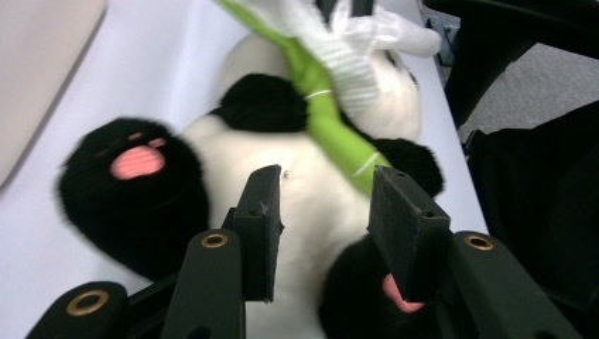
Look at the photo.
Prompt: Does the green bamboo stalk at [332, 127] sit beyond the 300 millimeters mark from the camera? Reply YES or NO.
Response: NO

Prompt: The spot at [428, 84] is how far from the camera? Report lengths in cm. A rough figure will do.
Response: It's about 31 centimeters away.

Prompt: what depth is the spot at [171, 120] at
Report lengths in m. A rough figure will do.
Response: Maybe 0.26 meters.

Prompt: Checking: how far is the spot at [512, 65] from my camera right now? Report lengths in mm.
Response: 1283 millimeters from the camera.

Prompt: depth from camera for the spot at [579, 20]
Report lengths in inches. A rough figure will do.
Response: Somewhere near 13 inches.

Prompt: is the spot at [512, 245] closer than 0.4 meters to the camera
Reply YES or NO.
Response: YES

